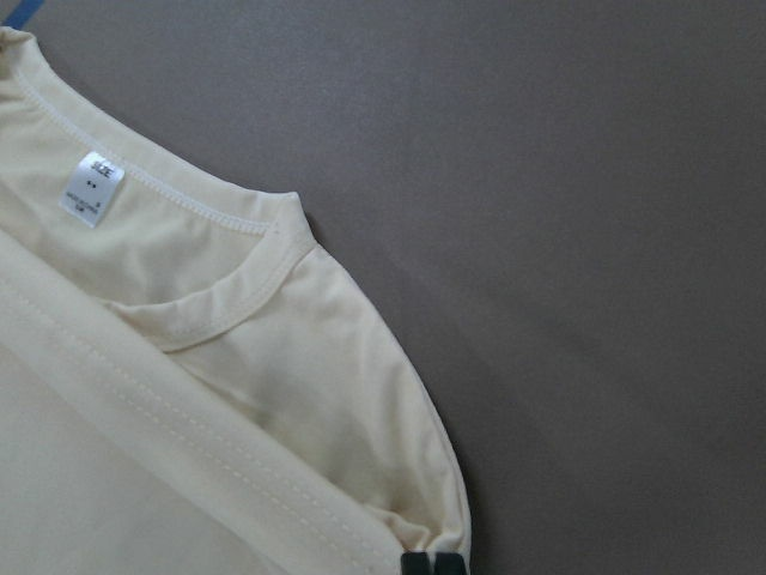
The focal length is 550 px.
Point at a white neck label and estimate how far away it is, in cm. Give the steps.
Pixel: (86, 197)
Edge pixels: (75, 215), (108, 160)
Size in the image = sqrt((108 - 75)^2 + (215 - 160)^2) = 64 px
Real size: about 2.5 cm
Distance from the camera = focal length * real size / size in the image = 550 * 2.5 / 64 = 21.5 cm
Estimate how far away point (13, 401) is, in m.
0.210
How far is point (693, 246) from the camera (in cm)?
17.5
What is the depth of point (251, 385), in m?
0.192
